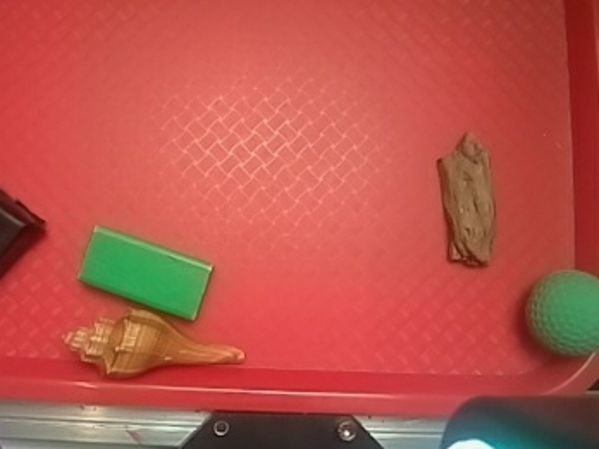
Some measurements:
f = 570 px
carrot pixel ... can't see any carrot
